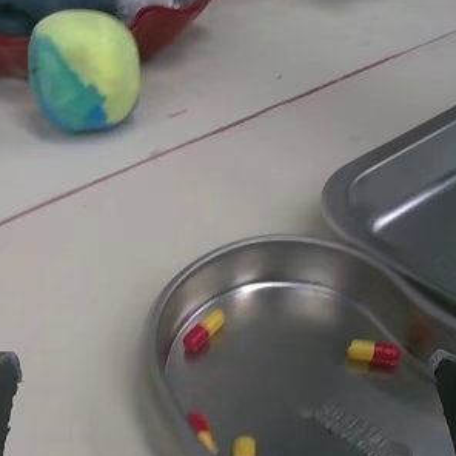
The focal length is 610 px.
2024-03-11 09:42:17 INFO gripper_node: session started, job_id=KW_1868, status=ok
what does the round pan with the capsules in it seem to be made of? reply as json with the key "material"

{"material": "metal"}

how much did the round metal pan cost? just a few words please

can't tell from the photo

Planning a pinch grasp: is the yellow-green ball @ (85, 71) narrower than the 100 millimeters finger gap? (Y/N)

Y

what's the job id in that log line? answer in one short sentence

the job id is KW_1868.

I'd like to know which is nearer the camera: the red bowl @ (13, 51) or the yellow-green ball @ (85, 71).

yellow-green ball

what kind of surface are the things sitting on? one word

table

